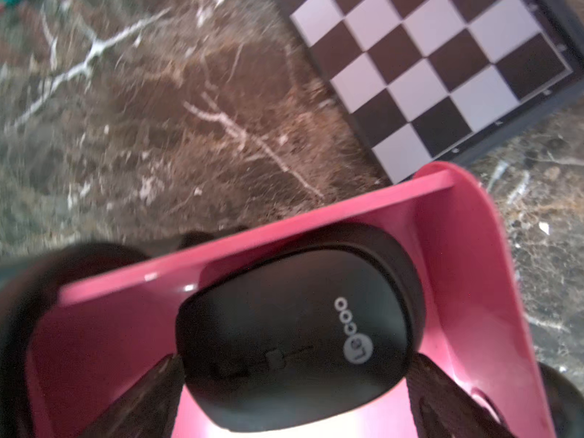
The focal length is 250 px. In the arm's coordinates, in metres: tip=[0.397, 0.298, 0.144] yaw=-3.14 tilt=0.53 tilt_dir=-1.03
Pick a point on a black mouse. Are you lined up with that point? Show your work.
Black mouse: pixel (299, 338)
Spot straight below the gripper: (293, 365)
Error right in the picture ~ 0.006 m
Error up in the picture ~ 0.016 m
Picture right, in the arm's axes = (cos(yaw), sin(yaw)) = (cos(-3.14), sin(-3.14)) = (-1.000, -0.002)
Picture up, in the arm's axes = (-sin(yaw), cos(yaw)) = (0.002, -1.000)
Move = error right * picture right + error up * picture up = 0.006 * (-1.000, -0.002) + 0.016 * (0.002, -1.000) = (-0.006, -0.016) m
Target = tip + move = (0.397, 0.298) + (-0.006, -0.016) = (0.391, 0.282) m
Length of the move = sqrt((-0.006)**2 + (-0.016)**2) = 0.017 m
Lined up (within 0.02 m)? 0.017 < 0.02, so yes
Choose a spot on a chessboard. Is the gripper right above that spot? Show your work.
Chessboard: pixel (442, 73)
Spot straight below the gripper: (293, 365)
Error right in the picture ~ 0.072 m
Error up in the picture ~ 0.141 m
Picture right, in the arm's axes = (cos(yaw), sin(yaw)) = (cos(-3.14), sin(-3.14)) = (-1.000, -0.002)
Picture up, in the arm's axes = (-sin(yaw), cos(yaw)) = (0.002, -1.000)
Move = error right * picture right + error up * picture up = 0.072 * (-1.000, -0.002) + 0.141 * (0.002, -1.000) = (-0.072, -0.141) m
Target = tip + move = (0.397, 0.298) + (-0.072, -0.141) = (0.325, 0.157) m
Length of the move = sqrt((-0.072)**2 + (-0.141)**2) = 0.158 m
Lined up (within 0.02 m)? 0.158 >= 0.02, so no
